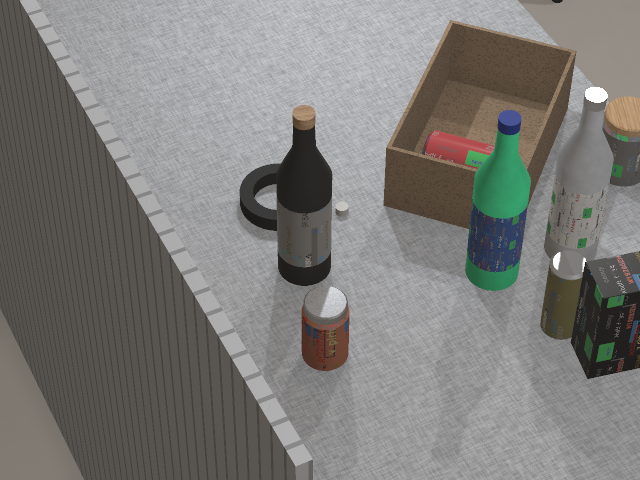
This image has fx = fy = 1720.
Input: What is the depth value of the jar located at (325, 328) in metres? Digits only.
Output: 2.26
Input: Who's closer to the camera, the bottle located at (304, 206) or the point at (80, 49)?
Output: bottle located at (304, 206)
Input: Can you tell me whether the point at (549, 390) or the point at (467, 69) is closer to the camera?
Output: point at (549, 390)
Input: Work out how far the point at (471, 97) is from the camera's viewpoint. Report lengths in metres. Digits only.
Output: 2.69
Input: How far does the camera sit from the point at (289, 205) in metres? Digits only.
Output: 2.32
Input: What distance is the point at (295, 472) from the camera at in metres? Digits only.
Output: 1.79
Input: please estimate depth for the point at (255, 175)
Report lengths in metres. Digits only.
Output: 2.54
